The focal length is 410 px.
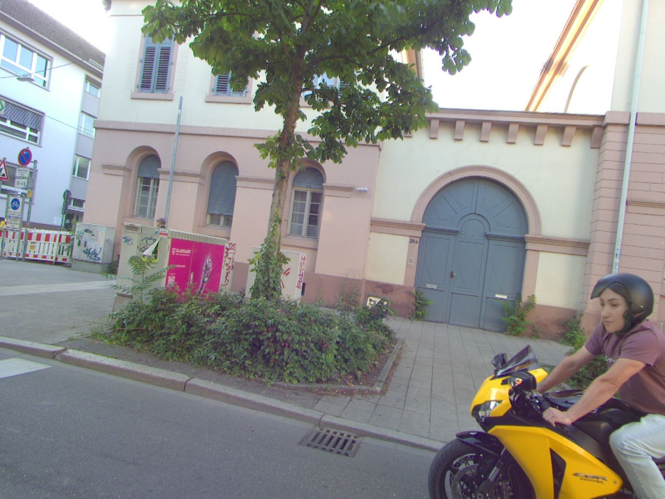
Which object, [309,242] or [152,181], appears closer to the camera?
[309,242]

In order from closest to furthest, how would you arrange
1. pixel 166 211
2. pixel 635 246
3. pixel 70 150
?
pixel 635 246, pixel 166 211, pixel 70 150

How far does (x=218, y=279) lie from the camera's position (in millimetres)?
7775

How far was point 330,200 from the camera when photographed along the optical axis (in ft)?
37.2

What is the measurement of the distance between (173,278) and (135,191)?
27.1ft

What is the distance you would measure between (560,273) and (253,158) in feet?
28.9

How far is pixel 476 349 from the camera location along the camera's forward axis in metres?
8.27

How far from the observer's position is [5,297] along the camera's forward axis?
7673 millimetres

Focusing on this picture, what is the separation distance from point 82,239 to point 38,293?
15.9ft

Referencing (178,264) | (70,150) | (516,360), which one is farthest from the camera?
(70,150)

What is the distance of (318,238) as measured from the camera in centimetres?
1168

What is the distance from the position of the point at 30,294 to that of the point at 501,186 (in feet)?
36.2

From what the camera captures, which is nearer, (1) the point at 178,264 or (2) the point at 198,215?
(1) the point at 178,264

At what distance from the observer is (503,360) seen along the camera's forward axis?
25.1 feet

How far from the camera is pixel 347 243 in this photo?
36.7 feet

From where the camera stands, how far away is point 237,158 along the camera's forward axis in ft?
39.9

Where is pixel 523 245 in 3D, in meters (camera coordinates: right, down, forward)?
(5.01, -0.09, 10.60)

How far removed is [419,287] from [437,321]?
986 mm

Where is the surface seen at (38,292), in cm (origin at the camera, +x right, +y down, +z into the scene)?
(-598, 84, 852)

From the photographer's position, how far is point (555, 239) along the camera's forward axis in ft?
33.2

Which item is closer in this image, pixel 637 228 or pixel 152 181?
pixel 637 228

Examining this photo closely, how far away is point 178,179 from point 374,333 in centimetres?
803

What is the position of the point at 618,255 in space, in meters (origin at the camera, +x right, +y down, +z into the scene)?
(6.66, 0.15, 9.36)
